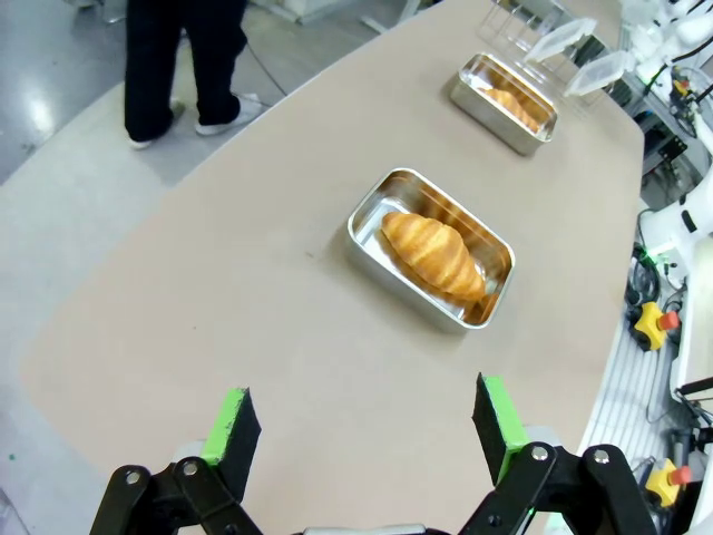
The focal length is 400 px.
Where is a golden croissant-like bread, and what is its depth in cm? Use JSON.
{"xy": [431, 247], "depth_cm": 44.0}
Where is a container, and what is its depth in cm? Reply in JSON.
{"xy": [404, 190], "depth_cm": 46.6}
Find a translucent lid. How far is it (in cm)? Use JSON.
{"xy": [568, 33], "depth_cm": 63.1}
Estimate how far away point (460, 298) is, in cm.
45.3
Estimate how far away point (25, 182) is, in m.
1.190
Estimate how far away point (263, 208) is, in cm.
44.3
